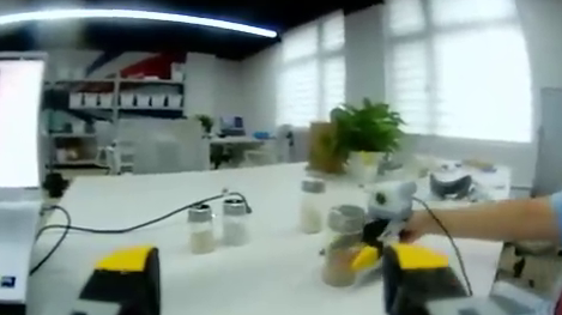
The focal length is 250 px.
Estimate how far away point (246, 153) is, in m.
2.763
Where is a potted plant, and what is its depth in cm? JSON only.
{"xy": [368, 129], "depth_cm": 102.9}
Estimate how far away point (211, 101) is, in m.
5.286
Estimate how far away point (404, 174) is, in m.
1.186
